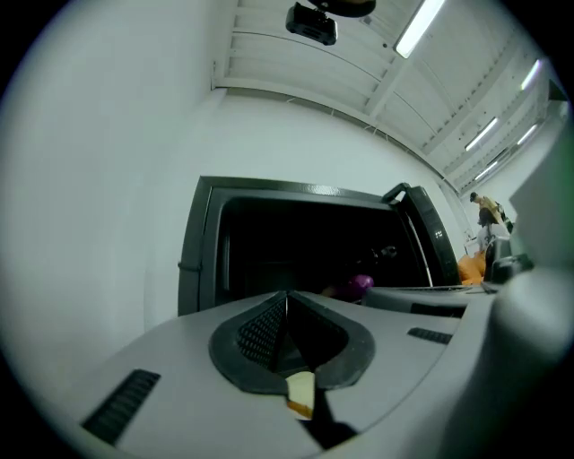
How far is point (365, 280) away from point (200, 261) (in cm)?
26.1

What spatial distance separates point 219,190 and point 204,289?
0.335 ft

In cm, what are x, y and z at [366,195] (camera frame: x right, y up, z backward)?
(13.2, 5.1, -20.1)

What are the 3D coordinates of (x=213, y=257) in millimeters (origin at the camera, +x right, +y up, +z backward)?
(-66, -28, -114)

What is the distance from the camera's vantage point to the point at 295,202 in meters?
0.160

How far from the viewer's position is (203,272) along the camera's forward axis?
0.349ft

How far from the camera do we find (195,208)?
0.125 meters

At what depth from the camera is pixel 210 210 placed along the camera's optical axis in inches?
5.07

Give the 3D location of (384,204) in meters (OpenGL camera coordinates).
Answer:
(0.172, 0.039, -0.206)

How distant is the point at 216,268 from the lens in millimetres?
113

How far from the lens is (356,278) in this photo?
0.232 m

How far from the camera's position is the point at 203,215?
0.125 metres

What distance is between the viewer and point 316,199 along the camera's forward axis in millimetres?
167

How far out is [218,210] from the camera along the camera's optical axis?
0.131 meters
